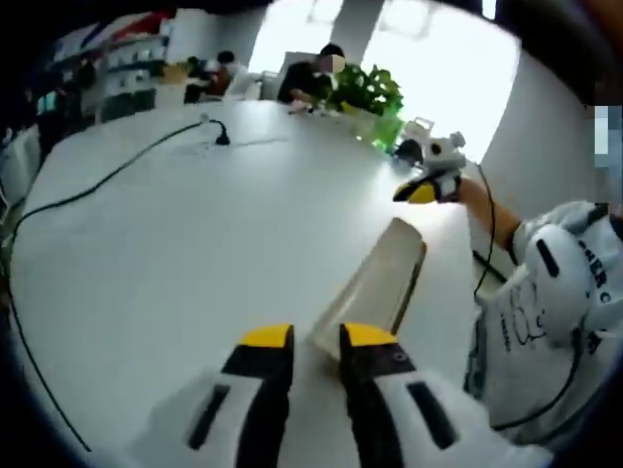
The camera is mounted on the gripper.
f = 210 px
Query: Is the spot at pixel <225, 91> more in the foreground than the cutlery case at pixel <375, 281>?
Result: No
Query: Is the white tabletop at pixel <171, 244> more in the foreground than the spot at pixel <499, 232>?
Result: Yes
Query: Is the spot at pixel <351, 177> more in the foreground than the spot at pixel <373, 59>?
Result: Yes
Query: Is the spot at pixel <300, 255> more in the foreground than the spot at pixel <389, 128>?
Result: Yes
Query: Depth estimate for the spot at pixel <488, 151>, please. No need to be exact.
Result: 153cm
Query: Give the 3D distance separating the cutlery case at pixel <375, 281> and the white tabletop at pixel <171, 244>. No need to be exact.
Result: 23cm
